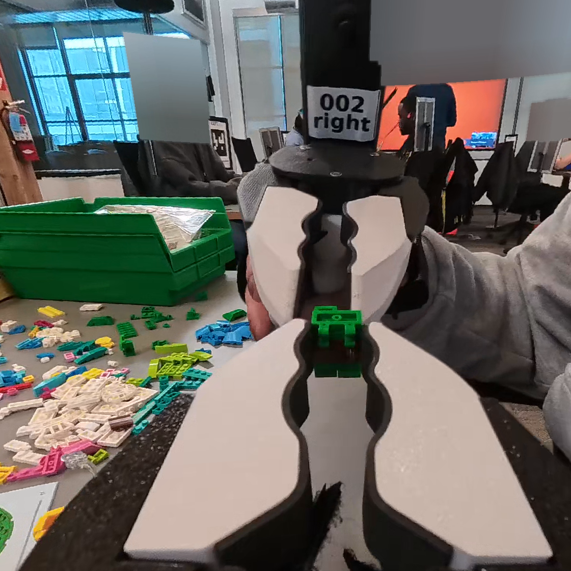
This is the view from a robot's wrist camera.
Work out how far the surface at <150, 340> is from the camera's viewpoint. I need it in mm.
I'd estimate 500 mm.
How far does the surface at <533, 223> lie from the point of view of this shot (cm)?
It's roughly 427.4 cm from the lens.
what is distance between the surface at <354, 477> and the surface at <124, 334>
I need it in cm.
~35.5 cm
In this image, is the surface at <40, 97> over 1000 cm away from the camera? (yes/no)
no
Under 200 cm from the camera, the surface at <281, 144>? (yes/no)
no
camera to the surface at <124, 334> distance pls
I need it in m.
Maybe 0.511 m.
